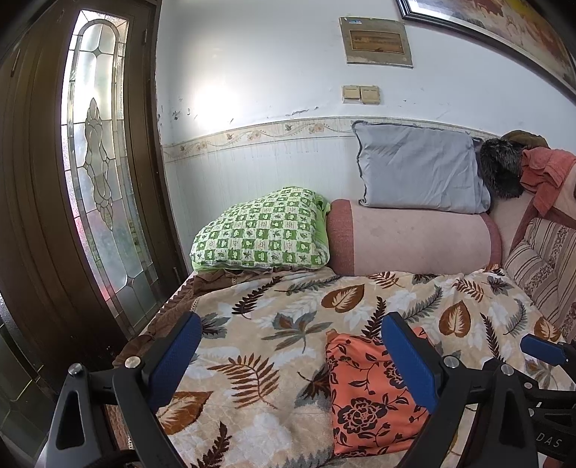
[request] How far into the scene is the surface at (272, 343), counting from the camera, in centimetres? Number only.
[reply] 52.9
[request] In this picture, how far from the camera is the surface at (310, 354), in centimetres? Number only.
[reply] 48.8
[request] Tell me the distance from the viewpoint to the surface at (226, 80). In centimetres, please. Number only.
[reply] 97.3
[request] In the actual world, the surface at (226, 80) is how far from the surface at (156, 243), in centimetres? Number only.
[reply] 93.1
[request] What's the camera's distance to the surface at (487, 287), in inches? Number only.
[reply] 23.1
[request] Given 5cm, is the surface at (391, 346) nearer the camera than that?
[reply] No
